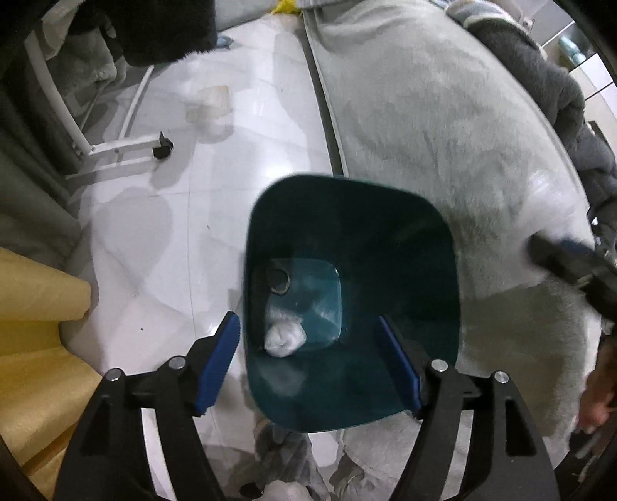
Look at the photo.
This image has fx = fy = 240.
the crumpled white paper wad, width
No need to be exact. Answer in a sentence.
That'd be about 8 cm.

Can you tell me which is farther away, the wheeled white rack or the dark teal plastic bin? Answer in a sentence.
The wheeled white rack is further.

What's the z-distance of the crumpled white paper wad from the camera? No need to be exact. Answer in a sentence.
The crumpled white paper wad sits about 40 cm away.

